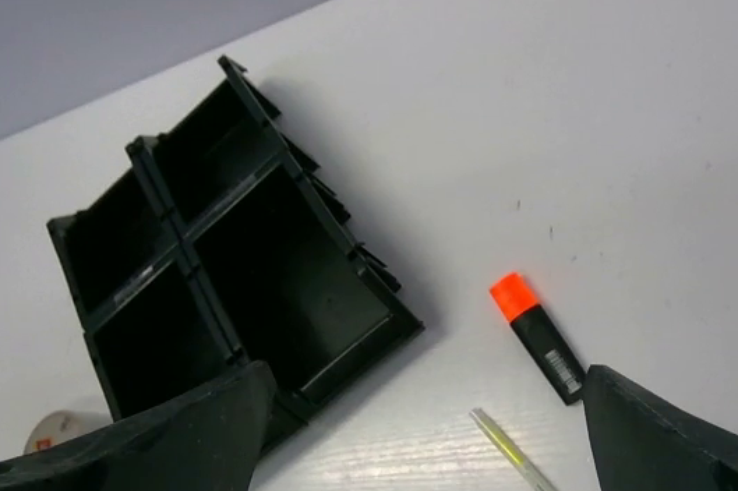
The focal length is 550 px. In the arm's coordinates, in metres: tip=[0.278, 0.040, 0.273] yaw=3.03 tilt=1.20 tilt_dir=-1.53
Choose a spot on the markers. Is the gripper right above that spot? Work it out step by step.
Markers: at (536, 336)
Spot straight below the gripper: (576, 439)
Gap right in the picture ~ -0.021 m
Gap up in the picture ~ 0.071 m
Picture right, in the arm's axes = (cos(yaw), sin(yaw)) = (cos(3.03), sin(3.03)) = (-0.994, 0.111)
Picture up, in the arm's axes = (-sin(yaw), cos(yaw)) = (-0.111, -0.994)
Move = gap right * picture right + gap up * picture up = -0.021 * (-0.994, 0.111) + 0.071 * (-0.111, -0.994) = (0.013, -0.073) m
New position = tip + move = (0.278, 0.040) + (0.013, -0.073) = (0.291, -0.033) m
Distance to move = sqrt(0.013**2 + (-0.073)**2) = 0.074 m
Lined up (within 0.02 m)? 0.074 >= 0.02, so no
